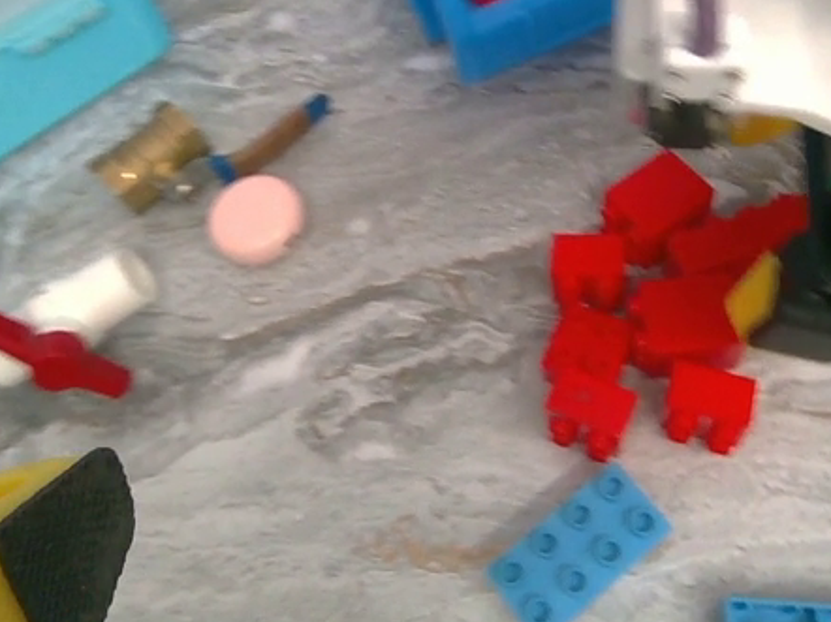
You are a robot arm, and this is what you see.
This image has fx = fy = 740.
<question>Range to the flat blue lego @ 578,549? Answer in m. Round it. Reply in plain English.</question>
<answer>Relative to the camera, the flat blue lego @ 578,549 sits at a depth of 0.27 meters.</answer>
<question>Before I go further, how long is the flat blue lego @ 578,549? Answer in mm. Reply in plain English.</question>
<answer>Tip to tip, the flat blue lego @ 578,549 measures about 63 millimeters.</answer>
